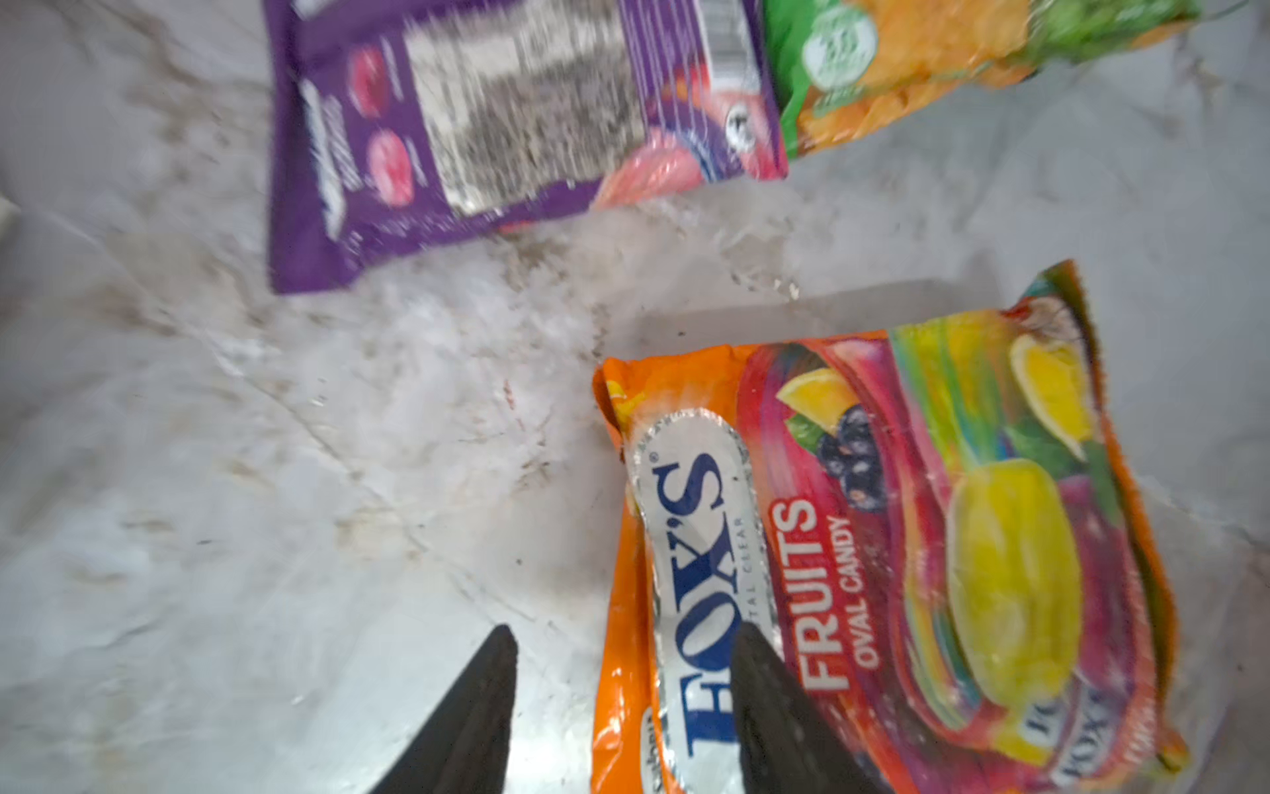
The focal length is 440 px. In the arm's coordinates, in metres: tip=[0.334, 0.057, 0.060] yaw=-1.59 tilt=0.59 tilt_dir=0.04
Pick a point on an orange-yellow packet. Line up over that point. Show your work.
Orange-yellow packet: at (884, 497)
Where the gripper would land: (624, 609)
Offset right in the image ~ 0.065 m
Offset up in the image ~ 0.027 m
Image right, in the arm's axes = (cos(yaw), sin(yaw)) = (cos(-1.59), sin(-1.59)) = (-0.019, -1.000)
Image up, in the arm's axes = (-sin(yaw), cos(yaw)) = (1.000, -0.019)
Move = offset right * image right + offset up * image up = 0.065 * (-0.019, -1.000) + 0.027 * (1.000, -0.019) = (0.026, -0.066) m
New position = tip + move = (0.334, 0.057) + (0.026, -0.066) = (0.360, -0.009) m
Distance to move = sqrt(0.026**2 + (-0.066)**2) = 0.071 m
Lined up before the move (within 0.02 m)? 0.071 >= 0.02, so no
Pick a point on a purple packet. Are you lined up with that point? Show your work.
Purple packet: at (465, 120)
Where the gripper would land: (624, 609)
Offset right in the image ~ -0.043 m
Offset up in the image ~ 0.124 m
Image right, in the arm's axes = (cos(yaw), sin(yaw)) = (cos(-1.59), sin(-1.59)) = (-0.019, -1.000)
Image up, in the arm's axes = (-sin(yaw), cos(yaw)) = (1.000, -0.019)
Move = offset right * image right + offset up * image up = -0.043 * (-0.019, -1.000) + 0.124 * (1.000, -0.019) = (0.125, 0.041) m
New position = tip + move = (0.334, 0.057) + (0.125, 0.041) = (0.459, 0.098) m
Distance to move = sqrt(0.125**2 + 0.041**2) = 0.132 m
Lined up (within 0.02 m)? 0.132 >= 0.02, so no
